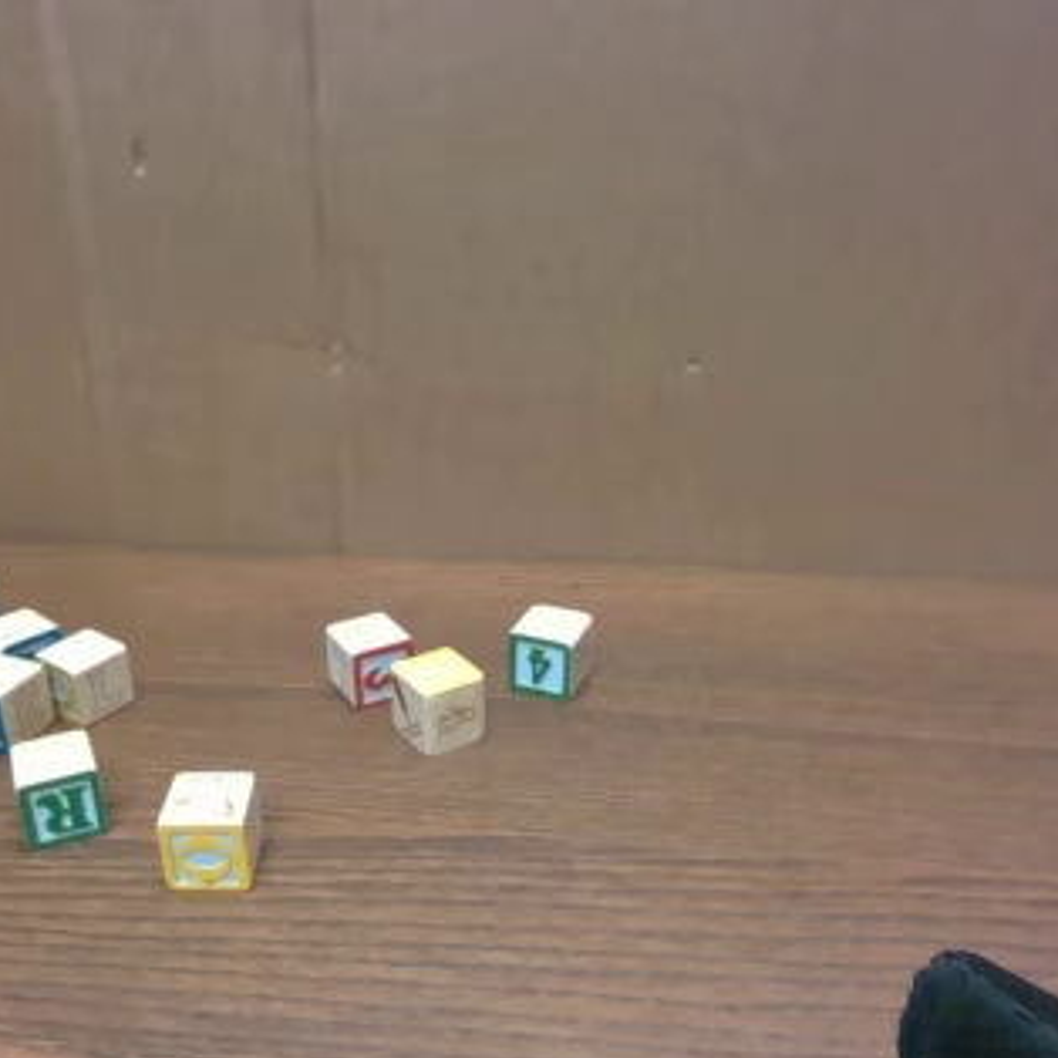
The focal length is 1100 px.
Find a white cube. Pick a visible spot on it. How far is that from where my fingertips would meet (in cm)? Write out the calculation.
Where the fingertips would meet: at (378, 1003), depth ≈ 9.5 cm
White cube: at (89, 658), depth ≈ 48.5 cm
Ahead = object depth - fingertip depth = 48.5 - 9.5 = 39.0 cm
Right of the fingertips ≈ -12.9 cm
Down from the fingertips ≈ -1.0 cm
Total distance = sqrt(ahead^2 + right^2 + down^2) = sqrt(39.0^2 + (-12.9)^2 + (-1.0)^2) = 41.1 cm
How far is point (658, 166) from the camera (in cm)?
52.8
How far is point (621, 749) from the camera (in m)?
0.452
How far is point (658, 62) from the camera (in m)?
0.509
